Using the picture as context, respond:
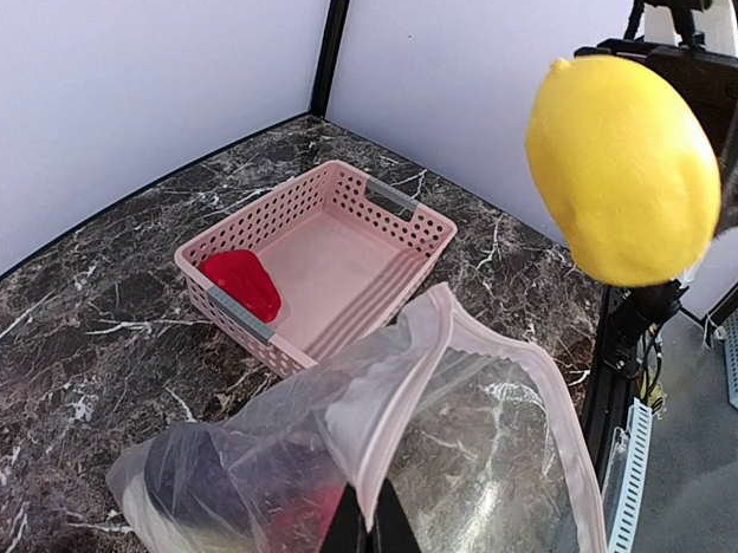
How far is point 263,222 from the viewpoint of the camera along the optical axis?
495 mm

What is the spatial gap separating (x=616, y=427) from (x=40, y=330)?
0.733 m

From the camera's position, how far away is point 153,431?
329 millimetres

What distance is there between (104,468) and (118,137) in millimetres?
449

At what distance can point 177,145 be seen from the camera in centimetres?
60.5

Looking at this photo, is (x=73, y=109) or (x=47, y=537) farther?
(x=73, y=109)

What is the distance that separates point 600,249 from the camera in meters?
0.105

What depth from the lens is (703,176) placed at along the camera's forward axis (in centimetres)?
8.3

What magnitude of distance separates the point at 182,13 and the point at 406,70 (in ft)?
1.501

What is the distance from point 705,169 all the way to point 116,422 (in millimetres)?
449

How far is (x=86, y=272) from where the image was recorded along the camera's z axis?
0.429 m

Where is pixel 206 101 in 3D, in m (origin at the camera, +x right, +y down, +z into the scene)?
(-0.275, -0.299, 0.608)

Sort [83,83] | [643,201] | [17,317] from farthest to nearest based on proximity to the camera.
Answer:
[83,83] > [17,317] > [643,201]

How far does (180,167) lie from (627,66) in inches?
27.25

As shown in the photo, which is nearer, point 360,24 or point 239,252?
point 239,252

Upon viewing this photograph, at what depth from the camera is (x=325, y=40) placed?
0.785 metres

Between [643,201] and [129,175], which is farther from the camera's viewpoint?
[129,175]

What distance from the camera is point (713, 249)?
0.603 meters

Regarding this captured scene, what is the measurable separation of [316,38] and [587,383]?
82.0 centimetres

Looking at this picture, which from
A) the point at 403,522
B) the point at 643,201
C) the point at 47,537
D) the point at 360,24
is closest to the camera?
the point at 403,522

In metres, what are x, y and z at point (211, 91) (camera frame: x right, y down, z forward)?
(-0.267, -0.316, 0.606)

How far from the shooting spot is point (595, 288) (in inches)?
25.60

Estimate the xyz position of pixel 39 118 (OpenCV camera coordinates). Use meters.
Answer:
(-0.408, -0.198, 0.360)
